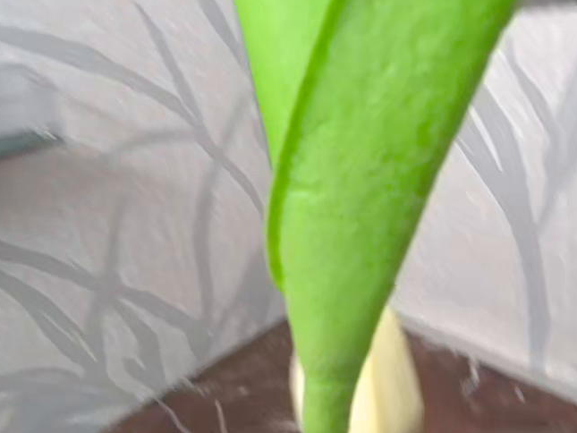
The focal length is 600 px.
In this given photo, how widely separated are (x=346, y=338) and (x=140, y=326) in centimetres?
79.0

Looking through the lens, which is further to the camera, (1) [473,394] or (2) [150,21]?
(2) [150,21]

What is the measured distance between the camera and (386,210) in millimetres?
74

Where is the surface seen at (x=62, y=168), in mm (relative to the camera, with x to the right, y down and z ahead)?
(-270, -53, 742)

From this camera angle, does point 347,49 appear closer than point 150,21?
Yes

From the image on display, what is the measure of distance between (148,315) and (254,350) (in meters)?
0.15

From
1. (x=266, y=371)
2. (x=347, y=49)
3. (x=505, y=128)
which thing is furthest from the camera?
(x=266, y=371)

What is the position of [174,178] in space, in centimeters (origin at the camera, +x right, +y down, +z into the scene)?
(-15.2, -4.7, 82.8)

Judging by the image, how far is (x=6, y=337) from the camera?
73.4 centimetres

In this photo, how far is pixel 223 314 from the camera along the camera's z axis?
90.5 centimetres

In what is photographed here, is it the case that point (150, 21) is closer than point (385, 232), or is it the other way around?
point (385, 232)

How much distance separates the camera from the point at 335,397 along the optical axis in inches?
3.20

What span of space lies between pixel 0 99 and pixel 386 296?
0.64 metres

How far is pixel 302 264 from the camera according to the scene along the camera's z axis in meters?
0.08

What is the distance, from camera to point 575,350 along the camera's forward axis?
2.030ft

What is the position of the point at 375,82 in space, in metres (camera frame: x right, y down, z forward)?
(0.010, -0.014, 0.069)

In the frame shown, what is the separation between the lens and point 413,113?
70 mm

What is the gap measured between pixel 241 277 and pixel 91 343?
0.23m

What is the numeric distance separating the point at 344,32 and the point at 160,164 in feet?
2.51

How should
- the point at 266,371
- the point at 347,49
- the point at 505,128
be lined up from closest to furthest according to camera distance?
the point at 347,49 → the point at 505,128 → the point at 266,371

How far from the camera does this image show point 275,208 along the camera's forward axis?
78 millimetres

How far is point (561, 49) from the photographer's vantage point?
1.722 feet

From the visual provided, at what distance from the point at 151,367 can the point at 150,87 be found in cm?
35.8
